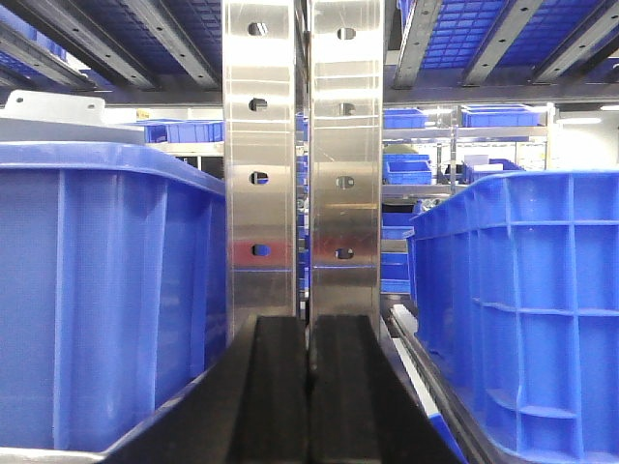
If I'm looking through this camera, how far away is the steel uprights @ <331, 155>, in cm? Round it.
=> 33 cm
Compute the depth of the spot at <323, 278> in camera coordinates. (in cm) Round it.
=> 33 cm
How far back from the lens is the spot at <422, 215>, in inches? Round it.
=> 23 in
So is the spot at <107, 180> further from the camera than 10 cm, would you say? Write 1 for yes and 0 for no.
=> 1
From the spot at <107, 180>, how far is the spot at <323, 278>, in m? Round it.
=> 0.15 m
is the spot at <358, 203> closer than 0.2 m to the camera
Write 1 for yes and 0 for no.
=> 0
